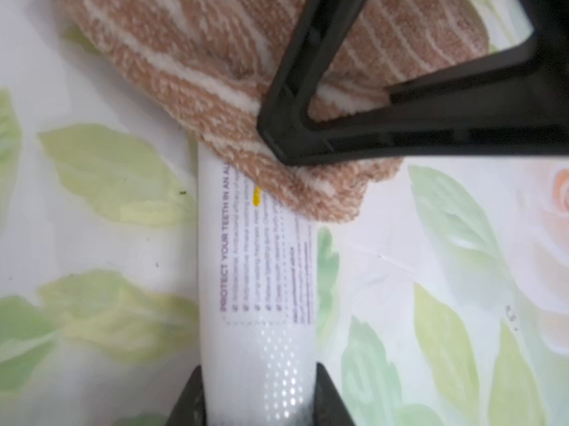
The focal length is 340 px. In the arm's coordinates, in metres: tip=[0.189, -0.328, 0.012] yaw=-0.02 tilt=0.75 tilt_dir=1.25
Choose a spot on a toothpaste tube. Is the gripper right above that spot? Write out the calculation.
Toothpaste tube: pixel (255, 280)
Going straight down, the gripper lands at: (265, 387)
Error right in the picture: about -0.008 m
Error up in the picture: about 0.028 m
Picture right, in the arm's axes = (cos(yaw), sin(yaw)) = (cos(-0.02), sin(-0.02)) = (1.000, -0.020)
Picture up, in the arm's axes = (-sin(yaw), cos(yaw)) = (0.020, 1.000)
Move = error right * picture right + error up * picture up = -0.008 * (1.000, -0.020) + 0.028 * (0.020, 1.000) = (-0.007, 0.028) m
Target = tip + move = (0.189, -0.328) + (-0.007, 0.028) = (0.182, -0.300) m
Distance to move = sqrt((-0.007)^2 + 0.028^2) = 0.029 m
Lined up (within 0.02 m)? 0.029 >= 0.02, so no
